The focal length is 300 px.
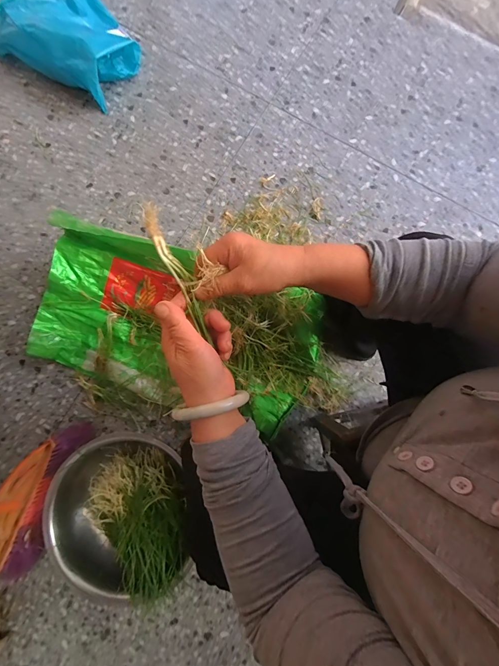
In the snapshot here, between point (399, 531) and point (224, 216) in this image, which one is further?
point (224, 216)

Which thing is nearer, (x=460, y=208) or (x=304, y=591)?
(x=304, y=591)

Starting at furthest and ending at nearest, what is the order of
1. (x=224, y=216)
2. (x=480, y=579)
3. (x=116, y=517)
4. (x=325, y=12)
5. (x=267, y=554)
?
1. (x=325, y=12)
2. (x=224, y=216)
3. (x=116, y=517)
4. (x=267, y=554)
5. (x=480, y=579)

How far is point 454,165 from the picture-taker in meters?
0.839

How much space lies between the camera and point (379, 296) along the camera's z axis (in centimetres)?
30.6

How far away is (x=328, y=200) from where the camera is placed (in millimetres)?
814

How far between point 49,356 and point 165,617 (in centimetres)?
67.8

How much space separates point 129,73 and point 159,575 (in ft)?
4.194

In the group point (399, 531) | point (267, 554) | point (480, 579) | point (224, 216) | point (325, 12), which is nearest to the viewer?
point (480, 579)

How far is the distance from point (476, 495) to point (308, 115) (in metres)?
0.962

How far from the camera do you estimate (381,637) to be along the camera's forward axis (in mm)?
201

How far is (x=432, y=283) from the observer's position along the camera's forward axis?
0.294 meters

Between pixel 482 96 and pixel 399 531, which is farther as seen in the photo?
pixel 482 96

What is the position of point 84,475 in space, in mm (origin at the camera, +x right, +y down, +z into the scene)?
(-435, 374, 760)

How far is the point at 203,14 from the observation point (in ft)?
2.931

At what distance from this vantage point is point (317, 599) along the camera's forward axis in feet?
0.773

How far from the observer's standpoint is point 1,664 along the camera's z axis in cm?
63.8

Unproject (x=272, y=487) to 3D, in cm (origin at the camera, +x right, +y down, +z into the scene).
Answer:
(2.1, 14.6, 28.4)

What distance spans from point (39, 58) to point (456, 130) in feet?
3.861

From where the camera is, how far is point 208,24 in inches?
34.88

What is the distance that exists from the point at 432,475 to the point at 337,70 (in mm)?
1075

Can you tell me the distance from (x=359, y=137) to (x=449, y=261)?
73.0cm

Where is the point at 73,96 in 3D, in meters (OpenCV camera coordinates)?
(-0.522, -0.696, 0.848)
